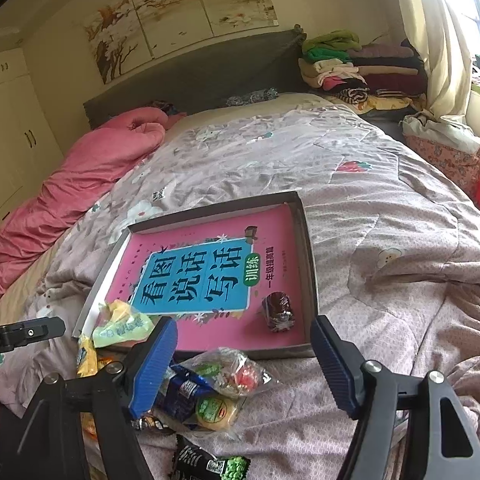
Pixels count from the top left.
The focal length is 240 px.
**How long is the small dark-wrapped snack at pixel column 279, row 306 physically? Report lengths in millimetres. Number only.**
38

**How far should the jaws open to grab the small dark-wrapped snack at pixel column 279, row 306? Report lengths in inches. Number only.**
1.0

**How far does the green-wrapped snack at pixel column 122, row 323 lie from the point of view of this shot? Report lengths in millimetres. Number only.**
250

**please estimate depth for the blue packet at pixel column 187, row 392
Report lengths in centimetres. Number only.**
16.8

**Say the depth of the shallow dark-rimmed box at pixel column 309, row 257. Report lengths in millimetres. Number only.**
248

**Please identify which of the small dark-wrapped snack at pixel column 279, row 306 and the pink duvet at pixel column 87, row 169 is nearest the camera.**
small dark-wrapped snack

